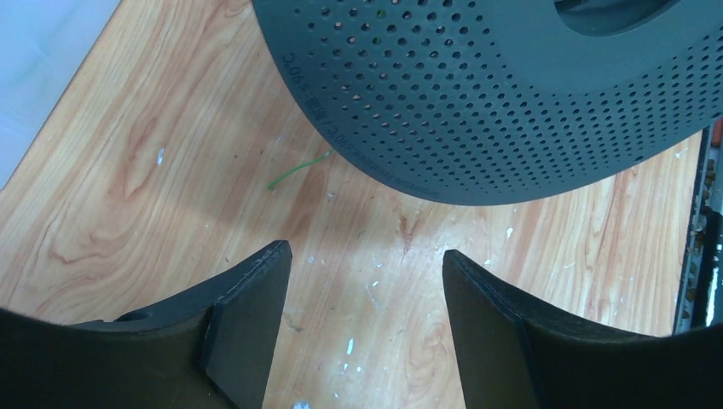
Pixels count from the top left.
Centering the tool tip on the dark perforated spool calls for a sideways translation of 5.7 cm right.
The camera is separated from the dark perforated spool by 12.2 cm.
